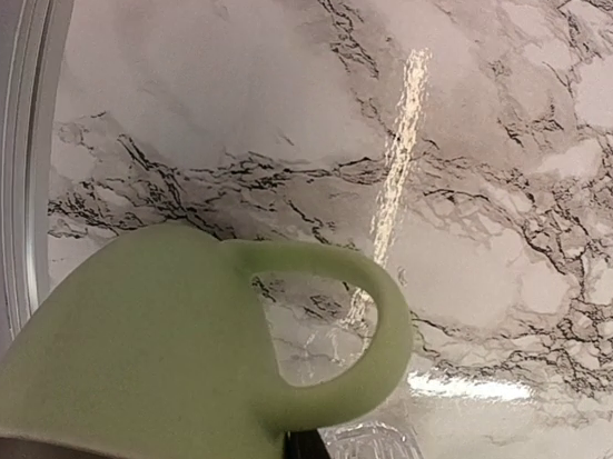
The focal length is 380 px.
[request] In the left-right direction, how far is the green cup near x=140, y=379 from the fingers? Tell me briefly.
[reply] Just about 2.4 cm to the left.
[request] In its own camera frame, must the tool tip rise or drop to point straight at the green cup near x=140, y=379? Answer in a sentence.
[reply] Nudge it up.
